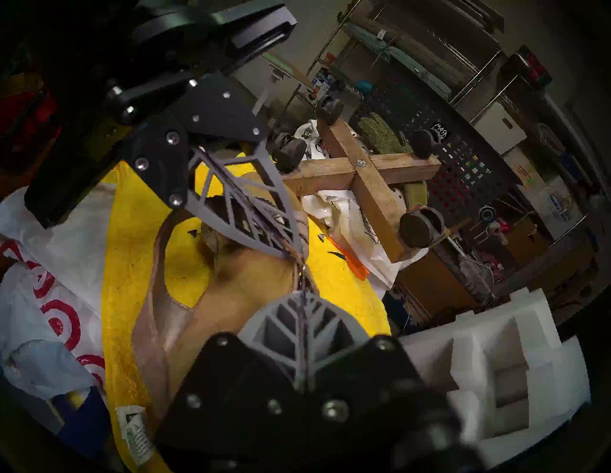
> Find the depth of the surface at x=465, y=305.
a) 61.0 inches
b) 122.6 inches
a) 61.0 inches
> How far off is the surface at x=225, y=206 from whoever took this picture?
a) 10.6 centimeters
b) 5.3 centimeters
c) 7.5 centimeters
a) 10.6 centimeters
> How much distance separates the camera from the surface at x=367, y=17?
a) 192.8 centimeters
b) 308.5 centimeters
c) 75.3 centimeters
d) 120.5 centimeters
a) 192.8 centimeters
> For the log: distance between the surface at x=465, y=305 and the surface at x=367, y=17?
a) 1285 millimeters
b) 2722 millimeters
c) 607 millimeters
b) 2722 millimeters
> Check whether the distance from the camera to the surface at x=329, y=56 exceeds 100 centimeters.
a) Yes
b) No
a) Yes
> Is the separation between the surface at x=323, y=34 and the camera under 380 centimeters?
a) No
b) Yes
b) Yes
